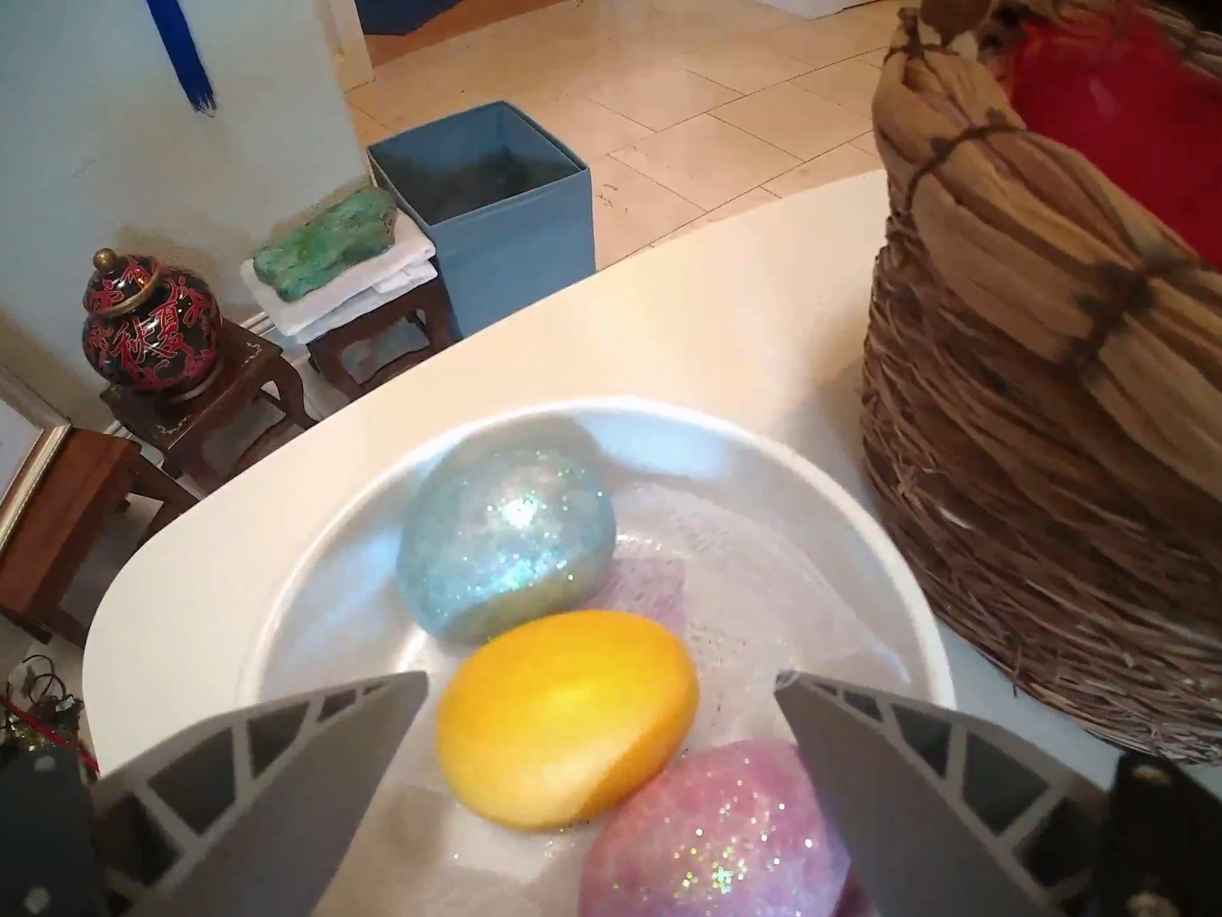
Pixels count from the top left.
Give me a length estimate for the yellow egg seen at (567, 716). I need it in cm. Digits only.
Answer: 5.1
Looking at the yellow egg seen at (567, 716), how wide is it in cm? Digits only.
Answer: 3.7
Find the depth of the yellow egg seen at (567, 716). I need it in cm. Digits only.
Answer: 10.9
Need depth of the silver glitter egg seen at (503, 533) from the camera. I need it in cm. Digits only.
Answer: 12.8
How distant is the yellow egg seen at (567, 716) from the pink glitter egg seen at (711, 866) in cm? Digits only.
Answer: 3.4
What's the distance from my viewpoint to the red-black jar in cm? Digits only.
Answer: 80.6
distance the red-black jar seen at (150, 319) and the silver glitter egg seen at (503, 533)
I need it in cm. Digits only.
Answer: 96.2
